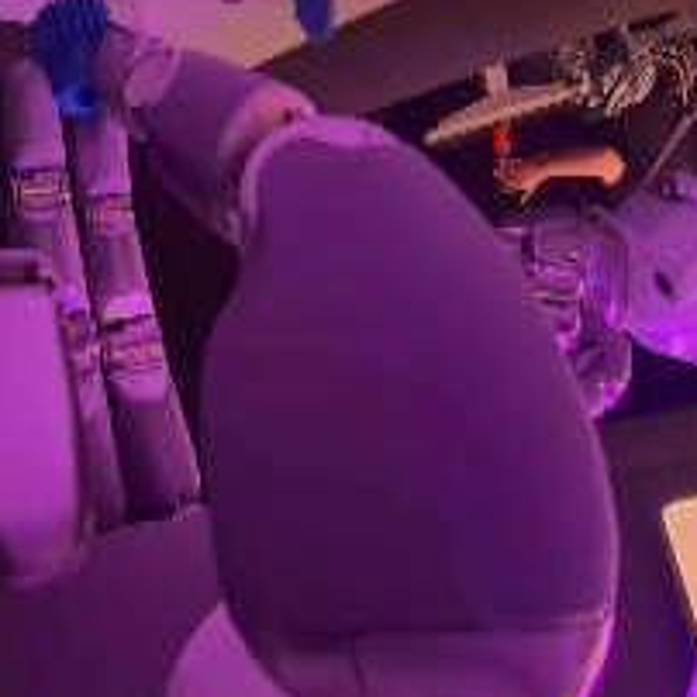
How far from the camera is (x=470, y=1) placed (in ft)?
1.021

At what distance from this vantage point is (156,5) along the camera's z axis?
17.5cm

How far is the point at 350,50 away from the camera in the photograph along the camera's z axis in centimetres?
35.3

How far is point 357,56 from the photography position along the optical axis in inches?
14.97

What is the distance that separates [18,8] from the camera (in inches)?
5.01
